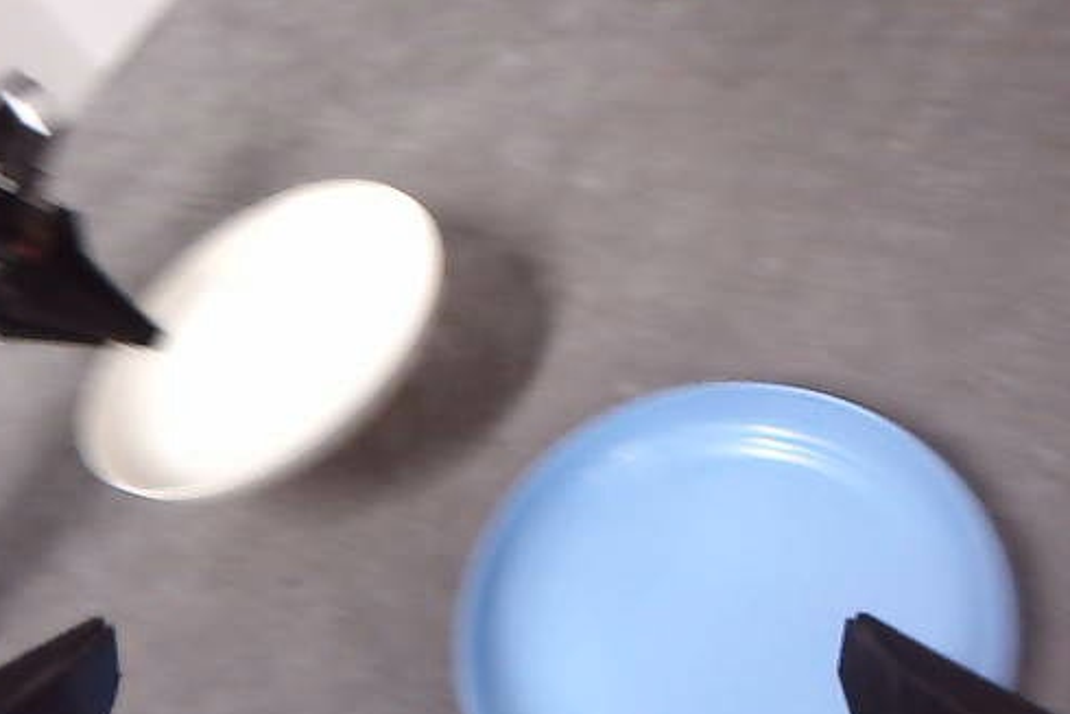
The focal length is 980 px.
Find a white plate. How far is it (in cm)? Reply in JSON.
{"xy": [293, 315], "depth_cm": 51.7}
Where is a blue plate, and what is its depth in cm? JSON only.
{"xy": [671, 573], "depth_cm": 40.0}
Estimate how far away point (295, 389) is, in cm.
50.0
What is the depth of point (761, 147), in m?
0.51
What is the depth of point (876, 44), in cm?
51.1
